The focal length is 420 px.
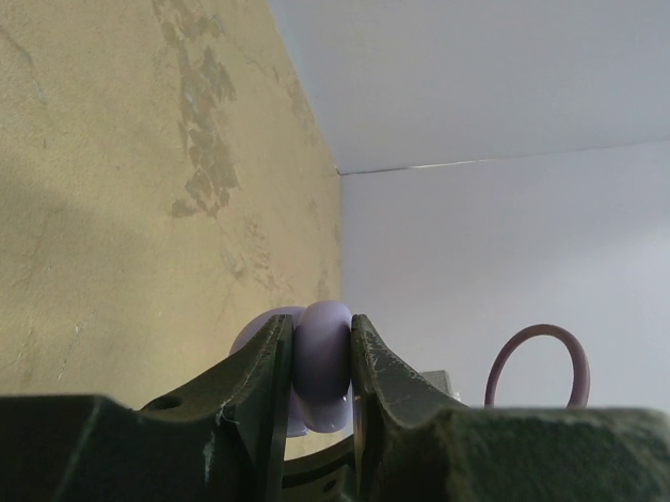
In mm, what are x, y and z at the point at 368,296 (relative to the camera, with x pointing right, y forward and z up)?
(69, 854, -94)

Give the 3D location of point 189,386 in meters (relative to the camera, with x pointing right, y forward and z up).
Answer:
(-0.029, 0.084, -0.027)

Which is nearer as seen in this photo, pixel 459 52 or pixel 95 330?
pixel 95 330

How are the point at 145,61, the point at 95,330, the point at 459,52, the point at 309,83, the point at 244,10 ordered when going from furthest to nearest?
1. the point at 309,83
2. the point at 459,52
3. the point at 244,10
4. the point at 145,61
5. the point at 95,330

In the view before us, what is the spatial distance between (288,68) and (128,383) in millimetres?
486

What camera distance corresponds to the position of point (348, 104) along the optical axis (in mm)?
735

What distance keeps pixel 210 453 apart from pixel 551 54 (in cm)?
74.8

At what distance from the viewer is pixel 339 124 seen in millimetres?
788

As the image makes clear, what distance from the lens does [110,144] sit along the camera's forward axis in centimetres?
22.7

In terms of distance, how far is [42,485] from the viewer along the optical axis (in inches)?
1.16

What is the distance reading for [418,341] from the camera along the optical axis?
0.805 meters

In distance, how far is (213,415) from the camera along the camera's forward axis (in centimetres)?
6.3

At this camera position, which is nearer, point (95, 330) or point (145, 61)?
point (95, 330)

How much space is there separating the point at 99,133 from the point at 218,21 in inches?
8.21

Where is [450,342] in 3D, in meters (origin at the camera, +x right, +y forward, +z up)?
(0.223, 0.792, -0.177)

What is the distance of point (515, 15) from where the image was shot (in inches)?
22.10

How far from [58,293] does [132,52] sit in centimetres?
15.3

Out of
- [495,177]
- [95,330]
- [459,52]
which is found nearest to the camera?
[95,330]

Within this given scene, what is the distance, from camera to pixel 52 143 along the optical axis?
0.191 m

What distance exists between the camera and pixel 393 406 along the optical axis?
70 millimetres

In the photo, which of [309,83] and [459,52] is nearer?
[459,52]

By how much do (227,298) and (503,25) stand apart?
0.535m

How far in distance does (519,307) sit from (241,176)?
617 mm
